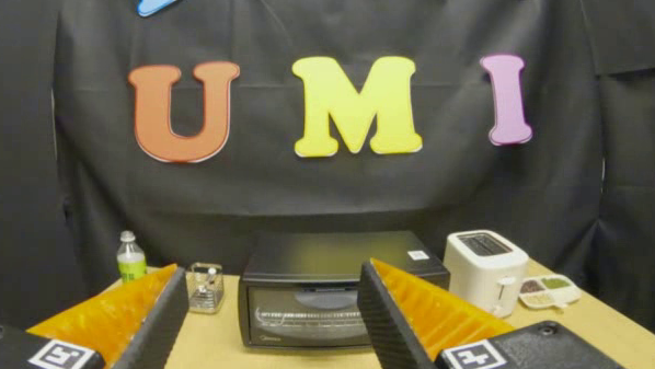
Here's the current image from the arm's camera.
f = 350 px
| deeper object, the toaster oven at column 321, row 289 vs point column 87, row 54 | Point column 87, row 54 |
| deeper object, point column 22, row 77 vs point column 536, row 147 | Point column 536, row 147 |
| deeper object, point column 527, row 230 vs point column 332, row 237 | Point column 527, row 230 |
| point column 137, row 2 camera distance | 77.6 cm |
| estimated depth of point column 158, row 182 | 85.3 cm |
